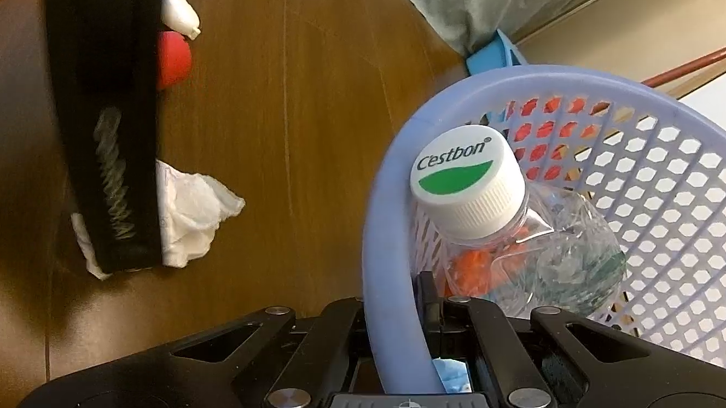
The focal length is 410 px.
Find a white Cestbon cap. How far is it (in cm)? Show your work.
Position in the image: (465, 178)
Edges: (438, 137), (501, 228)
Size in the image = sqrt((501 - 438)^2 + (228 - 137)^2) = 111 px
Real size ≈ 3.3 cm
Distance from the camera = focal length * real size / size in the image = 410 * 3.3 / 111 = 12.2 cm
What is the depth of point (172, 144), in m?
0.203
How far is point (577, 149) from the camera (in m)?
0.220
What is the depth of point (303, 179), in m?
0.283
